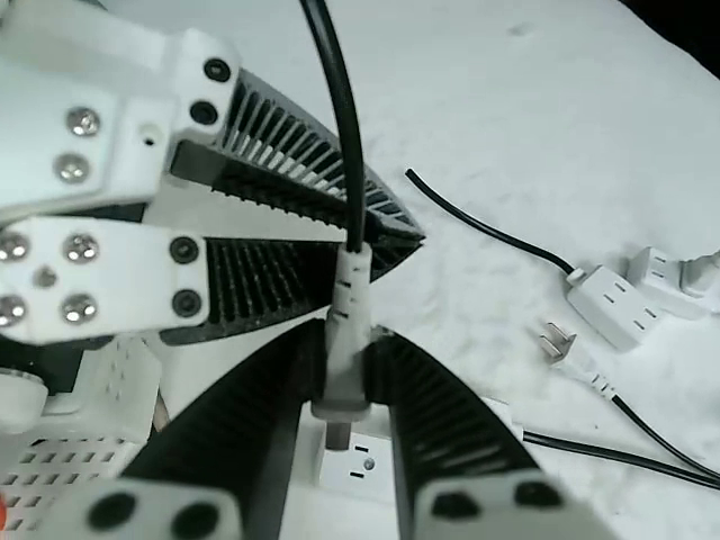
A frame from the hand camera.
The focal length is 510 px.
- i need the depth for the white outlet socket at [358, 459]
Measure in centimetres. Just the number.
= 24.2
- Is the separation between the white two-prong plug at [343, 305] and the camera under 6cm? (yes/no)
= No
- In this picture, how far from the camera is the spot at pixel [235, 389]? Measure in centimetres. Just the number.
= 10.2
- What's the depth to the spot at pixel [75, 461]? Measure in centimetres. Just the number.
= 22.7
